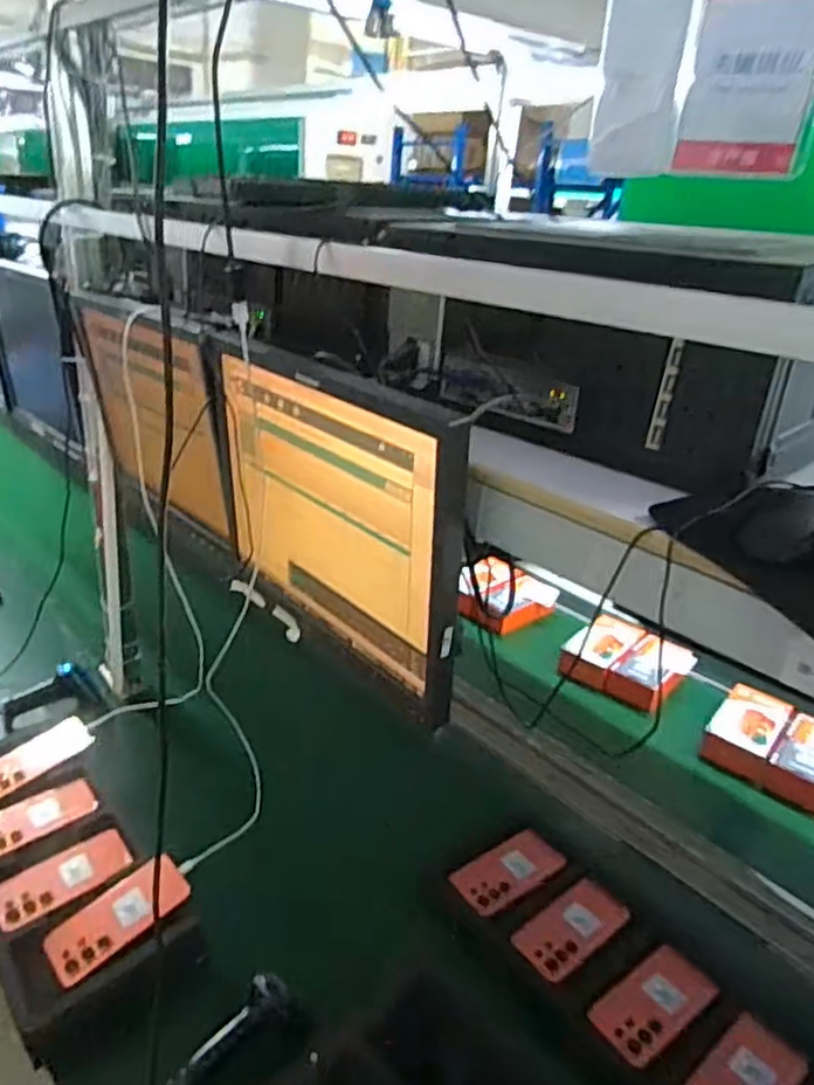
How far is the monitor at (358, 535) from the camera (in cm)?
78.8
